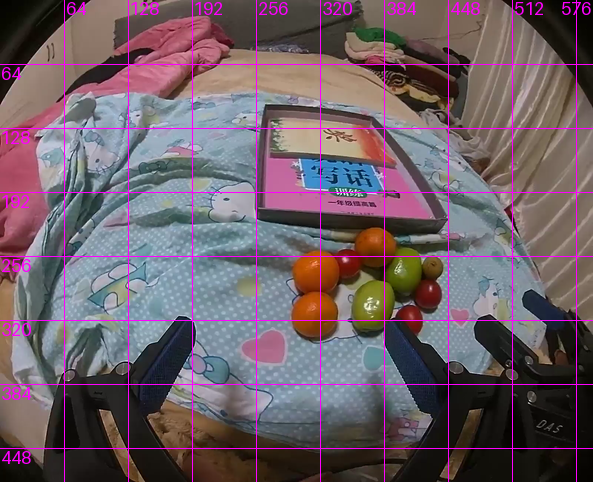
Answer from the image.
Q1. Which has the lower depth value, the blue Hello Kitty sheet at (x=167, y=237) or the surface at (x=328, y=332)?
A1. The surface at (x=328, y=332).

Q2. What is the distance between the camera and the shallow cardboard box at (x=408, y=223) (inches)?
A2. Roughly 8.9 inches.

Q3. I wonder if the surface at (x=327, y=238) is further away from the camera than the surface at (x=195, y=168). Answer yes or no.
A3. No.

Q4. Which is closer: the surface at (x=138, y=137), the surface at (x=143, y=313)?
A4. The surface at (x=143, y=313).

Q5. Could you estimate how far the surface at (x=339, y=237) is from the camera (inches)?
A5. Roughly 8.9 inches.

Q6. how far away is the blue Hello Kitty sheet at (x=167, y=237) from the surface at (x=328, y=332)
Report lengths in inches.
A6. Roughly 7.0 inches.

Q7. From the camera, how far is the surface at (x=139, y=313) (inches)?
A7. Roughly 6.7 inches.

